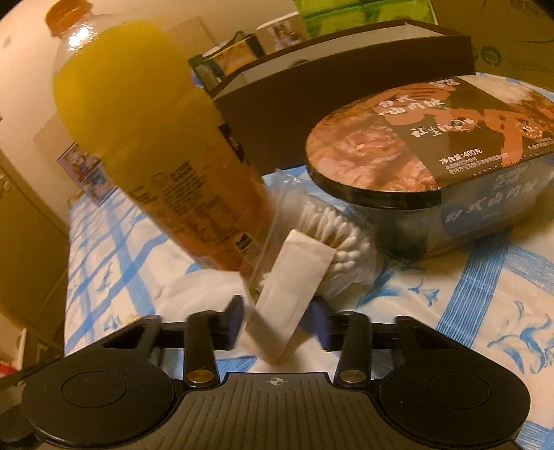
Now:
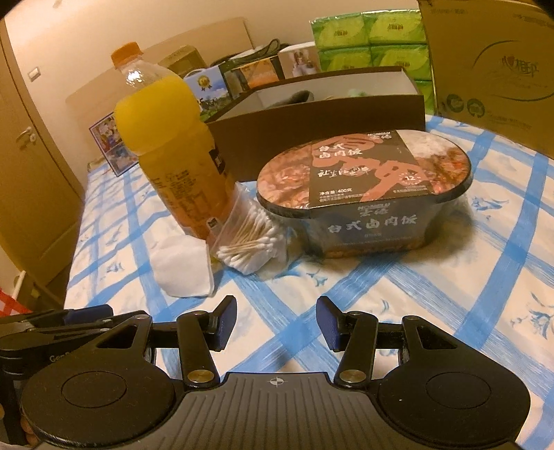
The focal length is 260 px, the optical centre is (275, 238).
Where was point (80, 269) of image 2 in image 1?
[74, 328]
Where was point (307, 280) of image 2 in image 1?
[411, 298]
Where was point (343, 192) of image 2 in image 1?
[473, 155]
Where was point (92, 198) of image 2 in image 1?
[76, 237]
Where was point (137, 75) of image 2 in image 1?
[86, 33]
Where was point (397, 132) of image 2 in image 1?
[460, 78]
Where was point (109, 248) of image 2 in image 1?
[101, 296]
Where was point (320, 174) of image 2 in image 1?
[416, 133]
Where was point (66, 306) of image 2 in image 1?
hidden
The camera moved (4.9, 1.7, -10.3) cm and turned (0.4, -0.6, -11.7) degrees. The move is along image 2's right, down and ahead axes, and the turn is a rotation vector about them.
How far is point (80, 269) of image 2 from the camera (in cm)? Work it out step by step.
Match in image 1: (74, 328)
Lens distortion: too large to triangulate
Depth by eye ≈ 41.3 cm
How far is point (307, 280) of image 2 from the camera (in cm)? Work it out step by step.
Match in image 1: (411, 298)
Lens distortion: too large to triangulate
Depth by eye ≈ 25.1 cm
